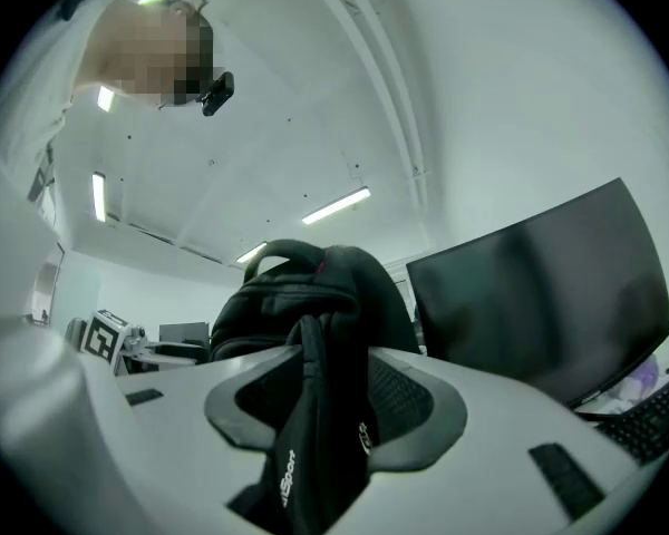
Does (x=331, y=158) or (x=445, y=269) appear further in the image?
(x=331, y=158)

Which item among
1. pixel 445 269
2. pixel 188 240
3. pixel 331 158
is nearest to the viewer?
pixel 445 269

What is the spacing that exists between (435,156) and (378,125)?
846 mm

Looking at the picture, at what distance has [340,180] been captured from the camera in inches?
100.64

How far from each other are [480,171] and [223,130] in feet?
9.097

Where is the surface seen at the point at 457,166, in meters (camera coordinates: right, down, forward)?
(1.259, -1.046, 1.348)

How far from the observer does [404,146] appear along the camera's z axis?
1.534m

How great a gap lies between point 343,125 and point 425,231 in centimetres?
198.2

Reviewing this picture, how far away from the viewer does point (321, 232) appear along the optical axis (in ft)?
12.135

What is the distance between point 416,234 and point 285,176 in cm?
236.1

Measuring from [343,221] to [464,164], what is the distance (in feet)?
7.969

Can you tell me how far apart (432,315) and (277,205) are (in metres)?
3.169

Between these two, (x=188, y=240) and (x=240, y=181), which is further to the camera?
(x=188, y=240)

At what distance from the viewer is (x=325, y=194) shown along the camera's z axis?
2.819 meters

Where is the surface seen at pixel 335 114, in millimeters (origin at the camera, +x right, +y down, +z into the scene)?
(-3, -1833, 1612)

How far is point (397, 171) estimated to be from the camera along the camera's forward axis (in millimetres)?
2386

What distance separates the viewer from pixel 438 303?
291 mm

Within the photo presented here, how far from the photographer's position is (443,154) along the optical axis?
1548 millimetres

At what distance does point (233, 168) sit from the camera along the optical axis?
2070mm

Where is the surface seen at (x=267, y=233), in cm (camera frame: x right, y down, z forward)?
(-151.1, -76.4, 360.6)

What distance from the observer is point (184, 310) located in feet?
10.431

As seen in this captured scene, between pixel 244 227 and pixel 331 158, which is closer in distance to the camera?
pixel 331 158

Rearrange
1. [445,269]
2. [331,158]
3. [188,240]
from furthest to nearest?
[188,240]
[331,158]
[445,269]
